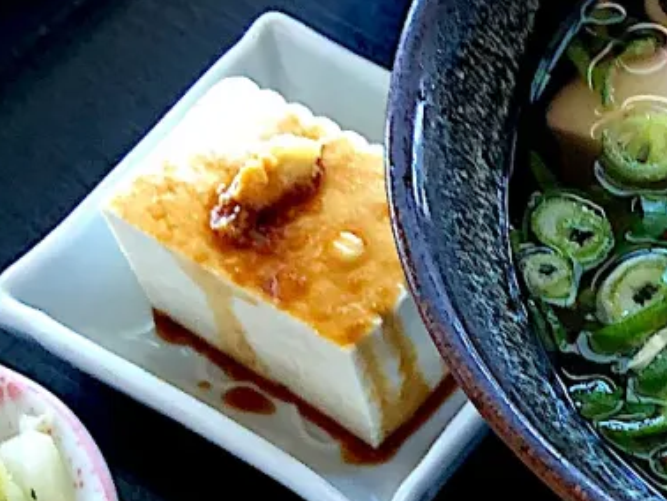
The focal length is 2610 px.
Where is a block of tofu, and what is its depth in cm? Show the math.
Position in the image: (281, 254)
Opposite edges: (177, 124), (408, 417)
Apparent size = √((408 − 177)² + (417 − 124)²) = 373 px
Actual size ≈ 5.8 cm
Distance from the camera = focal length × actual size ÷ apparent size = 2610 × 5.8 ÷ 373 = 40.6 cm
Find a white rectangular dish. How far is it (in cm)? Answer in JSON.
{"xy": [186, 378], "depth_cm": 42.3}
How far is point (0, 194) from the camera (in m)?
0.441
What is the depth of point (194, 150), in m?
0.408
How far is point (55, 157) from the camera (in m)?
0.445
